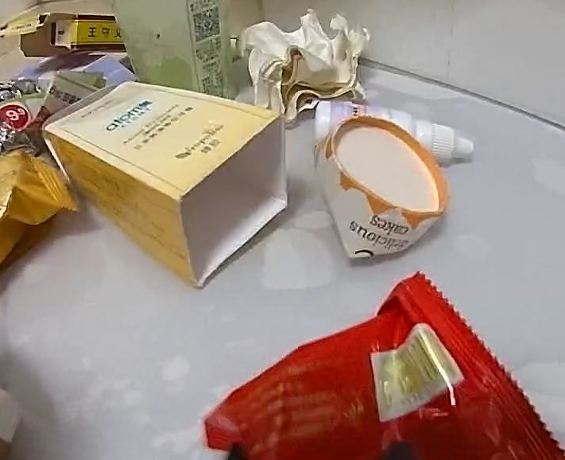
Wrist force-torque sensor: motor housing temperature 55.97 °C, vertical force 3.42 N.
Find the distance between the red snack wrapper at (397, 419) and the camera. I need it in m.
0.106m
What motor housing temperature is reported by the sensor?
The reported motor housing temperature is 55.97 °C.
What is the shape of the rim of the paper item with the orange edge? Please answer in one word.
Round
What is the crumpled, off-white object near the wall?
Crumpled paper or tissue
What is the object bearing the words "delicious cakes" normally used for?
Holding cakes
